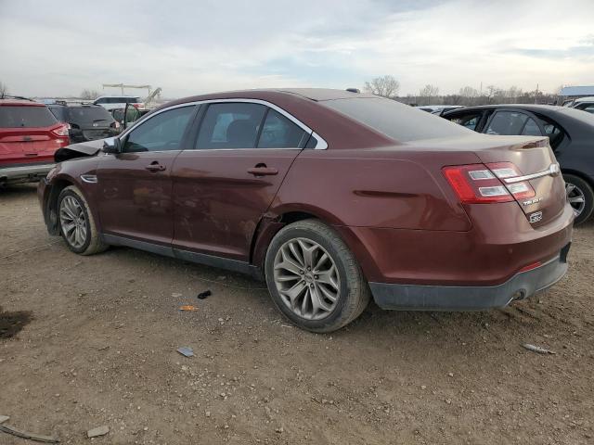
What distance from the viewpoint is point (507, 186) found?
101 inches

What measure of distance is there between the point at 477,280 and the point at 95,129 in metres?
12.7

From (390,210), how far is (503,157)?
0.67 metres

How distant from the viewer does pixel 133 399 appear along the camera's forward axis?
2537 mm

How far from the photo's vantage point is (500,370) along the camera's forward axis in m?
2.76

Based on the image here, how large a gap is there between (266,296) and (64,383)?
1.59 meters

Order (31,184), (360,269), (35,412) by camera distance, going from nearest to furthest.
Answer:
(35,412), (360,269), (31,184)

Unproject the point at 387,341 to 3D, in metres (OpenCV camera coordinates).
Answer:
(0.58, 0.77, 3.11)

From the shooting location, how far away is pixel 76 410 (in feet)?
8.06

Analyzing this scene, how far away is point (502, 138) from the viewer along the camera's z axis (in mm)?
3096

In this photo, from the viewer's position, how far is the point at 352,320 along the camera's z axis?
304 centimetres

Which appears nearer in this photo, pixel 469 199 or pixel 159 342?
pixel 469 199

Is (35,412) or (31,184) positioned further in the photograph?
(31,184)

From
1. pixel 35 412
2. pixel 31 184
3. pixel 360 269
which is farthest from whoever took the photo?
pixel 31 184

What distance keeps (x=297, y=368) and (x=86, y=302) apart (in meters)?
1.92

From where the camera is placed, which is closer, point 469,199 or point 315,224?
point 469,199

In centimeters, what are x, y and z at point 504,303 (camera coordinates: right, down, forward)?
(113, 44, 262)

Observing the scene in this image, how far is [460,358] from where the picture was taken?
114 inches

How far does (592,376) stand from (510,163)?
126 cm

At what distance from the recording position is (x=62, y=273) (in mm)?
4461

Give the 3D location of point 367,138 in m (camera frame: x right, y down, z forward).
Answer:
(0.43, -0.51, 2.93)

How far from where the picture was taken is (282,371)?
9.17 ft

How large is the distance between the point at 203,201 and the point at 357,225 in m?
1.34
